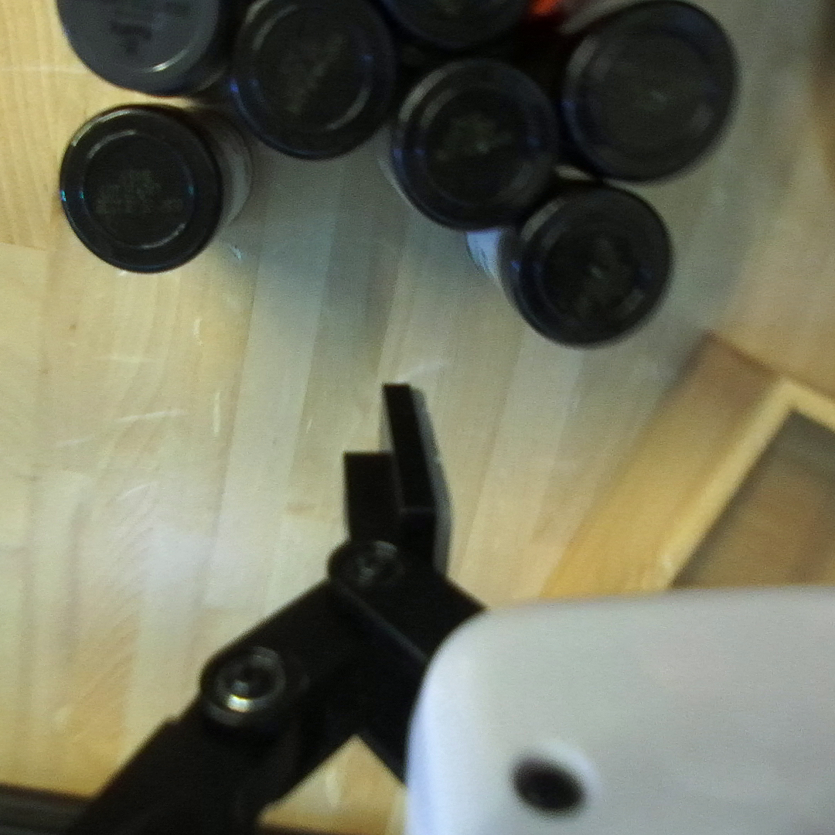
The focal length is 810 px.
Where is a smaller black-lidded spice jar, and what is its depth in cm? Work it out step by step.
Position in the image: (310, 82)
Opposite edges: (228, 79), (396, 79)
Span in the image = 396 - 228 = 168 px
True span ≈ 4.3 cm
Distance from the camera = focal length * true span / span in the image = 810 * 4.3 / 168 = 20.7 cm
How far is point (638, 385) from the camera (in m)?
0.344
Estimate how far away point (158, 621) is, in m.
0.383
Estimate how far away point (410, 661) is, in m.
0.102
